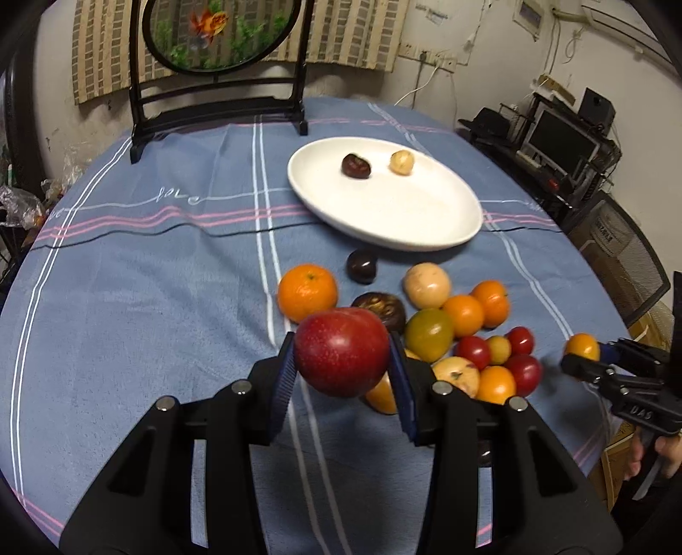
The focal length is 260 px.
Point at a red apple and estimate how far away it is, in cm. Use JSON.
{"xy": [341, 352], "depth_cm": 9.6}
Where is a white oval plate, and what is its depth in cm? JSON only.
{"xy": [405, 226], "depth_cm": 29.8}
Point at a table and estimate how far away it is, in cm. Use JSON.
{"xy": [128, 320], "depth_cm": 16.8}
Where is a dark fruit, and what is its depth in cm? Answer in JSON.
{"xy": [356, 166], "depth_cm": 34.1}
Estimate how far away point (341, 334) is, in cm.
10.0
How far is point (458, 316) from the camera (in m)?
0.196
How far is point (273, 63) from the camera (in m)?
0.825
